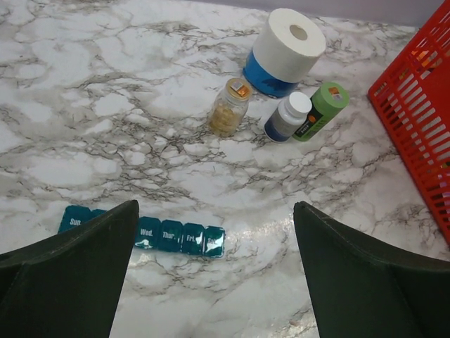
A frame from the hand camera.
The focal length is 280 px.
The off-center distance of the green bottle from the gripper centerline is 0.163 metres to the right.
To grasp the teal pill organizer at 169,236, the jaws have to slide left.
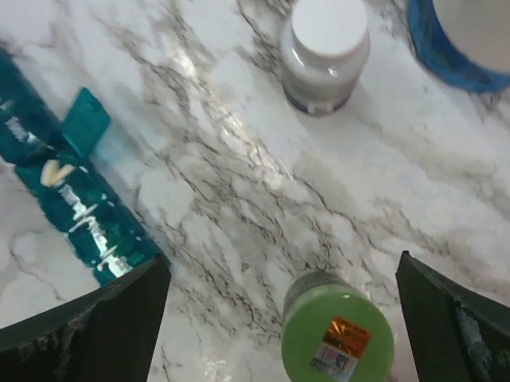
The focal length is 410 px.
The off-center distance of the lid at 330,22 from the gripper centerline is 0.023 metres to the right.
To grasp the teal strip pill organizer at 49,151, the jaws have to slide left.
